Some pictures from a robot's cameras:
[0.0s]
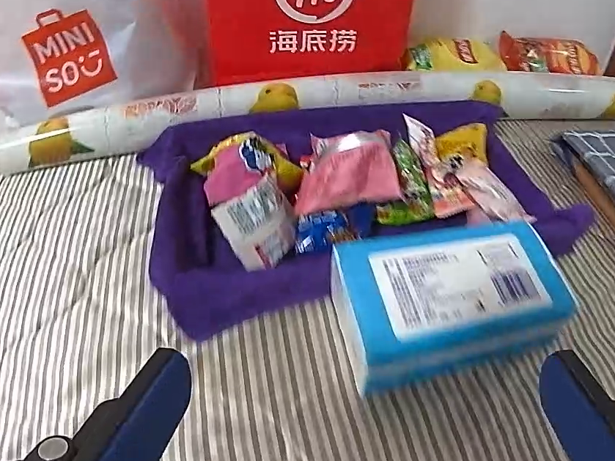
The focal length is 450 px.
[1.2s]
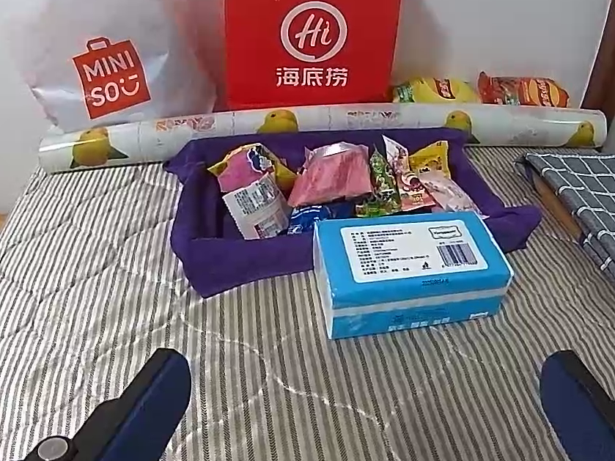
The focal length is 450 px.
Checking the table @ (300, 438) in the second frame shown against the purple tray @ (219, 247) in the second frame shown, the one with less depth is the table.
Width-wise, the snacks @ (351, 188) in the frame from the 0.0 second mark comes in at 0.077 meters.
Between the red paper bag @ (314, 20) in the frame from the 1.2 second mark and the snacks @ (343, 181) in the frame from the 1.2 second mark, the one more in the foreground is the snacks.
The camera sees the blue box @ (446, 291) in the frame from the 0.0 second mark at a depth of 0.282 meters.
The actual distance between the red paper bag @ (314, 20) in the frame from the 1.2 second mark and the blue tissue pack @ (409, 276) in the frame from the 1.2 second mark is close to 0.362 meters.
